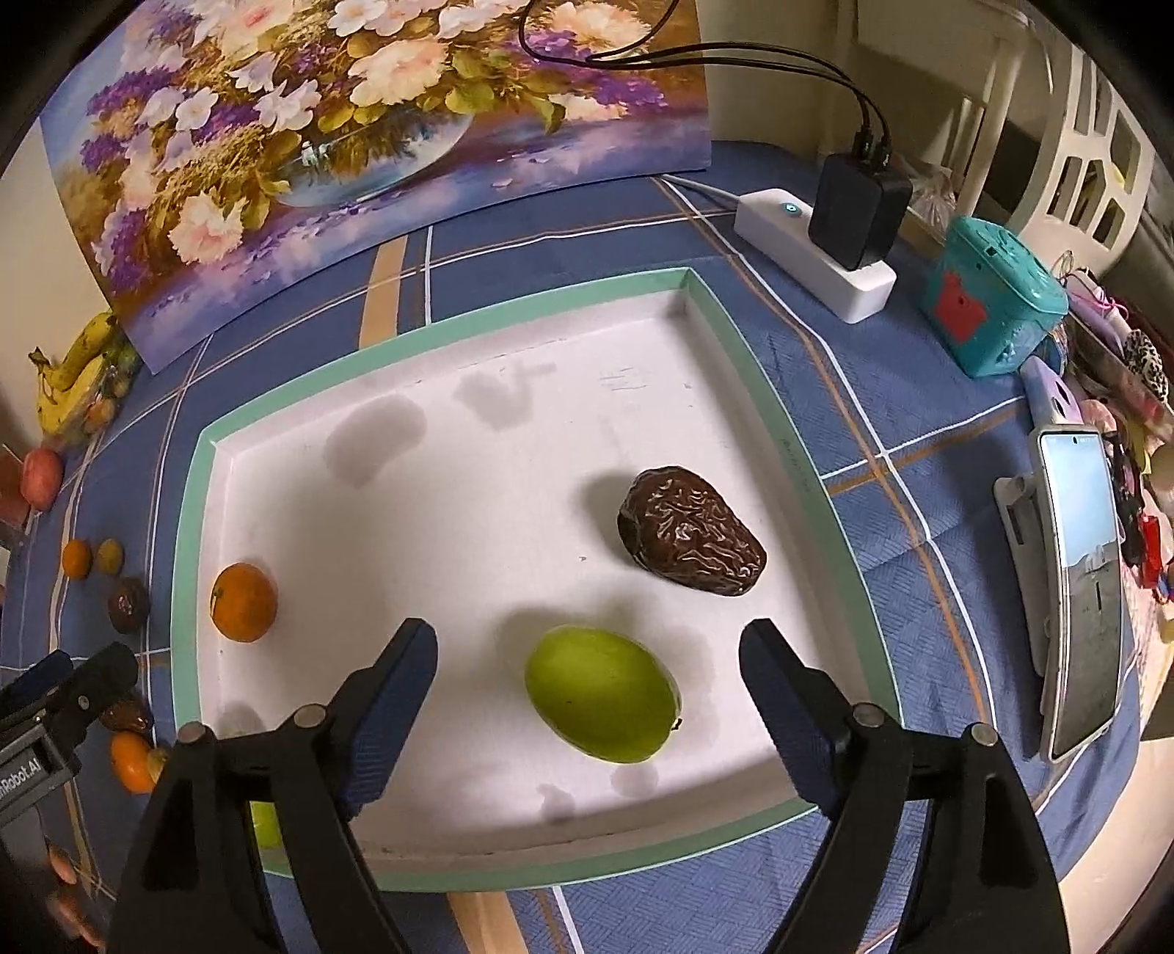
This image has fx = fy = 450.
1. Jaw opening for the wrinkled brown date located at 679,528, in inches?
1.3 in
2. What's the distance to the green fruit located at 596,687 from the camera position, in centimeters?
12.0 cm
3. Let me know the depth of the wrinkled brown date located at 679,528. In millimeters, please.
144 mm
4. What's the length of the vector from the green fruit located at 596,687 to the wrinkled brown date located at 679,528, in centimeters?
5.7 cm
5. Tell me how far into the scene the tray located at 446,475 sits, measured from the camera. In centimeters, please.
19.4 cm
